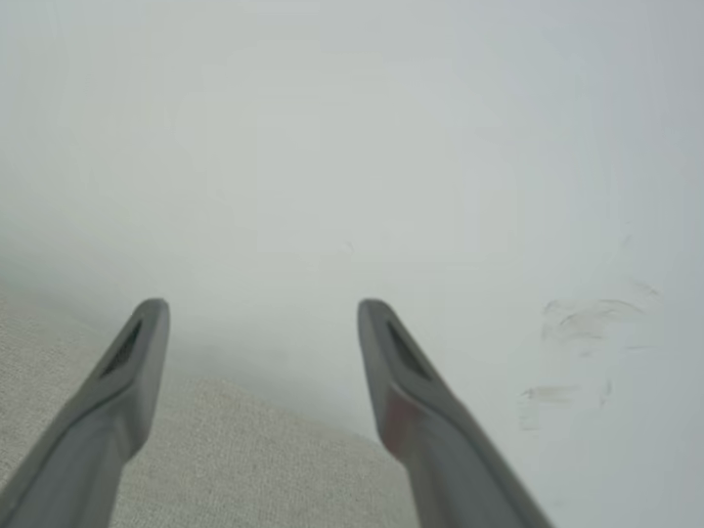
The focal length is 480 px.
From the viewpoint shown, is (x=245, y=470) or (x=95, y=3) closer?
(x=245, y=470)

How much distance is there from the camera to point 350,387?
0.557m

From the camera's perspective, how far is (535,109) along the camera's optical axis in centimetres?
43.3

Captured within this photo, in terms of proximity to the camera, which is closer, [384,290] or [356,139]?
[356,139]

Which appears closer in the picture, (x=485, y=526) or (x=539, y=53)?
(x=485, y=526)

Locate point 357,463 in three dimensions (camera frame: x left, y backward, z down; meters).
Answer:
(-0.005, -0.381, 0.160)

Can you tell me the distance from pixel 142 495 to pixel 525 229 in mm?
392

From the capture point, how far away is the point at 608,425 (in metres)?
0.575

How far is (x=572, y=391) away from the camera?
1.819 ft

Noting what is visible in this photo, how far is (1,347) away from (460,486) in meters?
0.357

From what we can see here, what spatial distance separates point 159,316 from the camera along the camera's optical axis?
95 mm

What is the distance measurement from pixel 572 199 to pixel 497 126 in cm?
9.7

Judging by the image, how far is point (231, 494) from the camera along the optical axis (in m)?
0.293

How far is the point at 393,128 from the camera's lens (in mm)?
436

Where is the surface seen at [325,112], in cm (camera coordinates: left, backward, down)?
(2.4, -42.9, -13.3)

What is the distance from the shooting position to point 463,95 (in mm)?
427

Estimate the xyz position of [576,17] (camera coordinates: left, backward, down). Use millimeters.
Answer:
(-169, -405, -188)

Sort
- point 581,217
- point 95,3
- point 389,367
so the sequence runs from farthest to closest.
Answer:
1. point 581,217
2. point 95,3
3. point 389,367

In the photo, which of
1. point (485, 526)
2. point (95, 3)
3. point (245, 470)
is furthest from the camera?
point (95, 3)

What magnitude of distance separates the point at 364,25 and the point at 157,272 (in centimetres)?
31.0

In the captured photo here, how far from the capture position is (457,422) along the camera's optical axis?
0.252 feet

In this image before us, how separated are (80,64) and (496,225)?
410mm

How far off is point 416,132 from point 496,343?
23.6 cm
